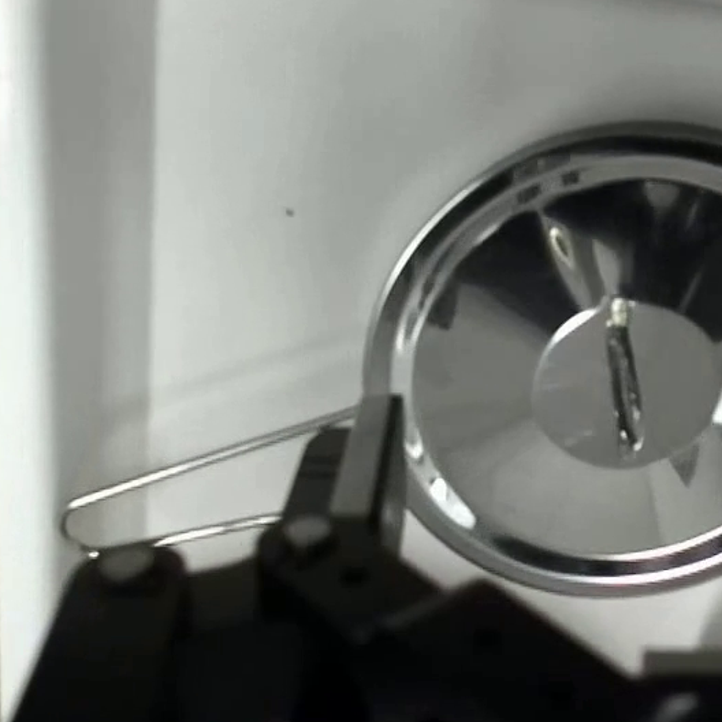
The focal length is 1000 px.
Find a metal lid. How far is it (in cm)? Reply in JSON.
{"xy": [631, 345], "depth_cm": 18.9}
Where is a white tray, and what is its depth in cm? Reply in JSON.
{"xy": [285, 30], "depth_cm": 19.1}
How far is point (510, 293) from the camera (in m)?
0.19
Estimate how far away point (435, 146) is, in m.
0.20
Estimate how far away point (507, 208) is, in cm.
18.0
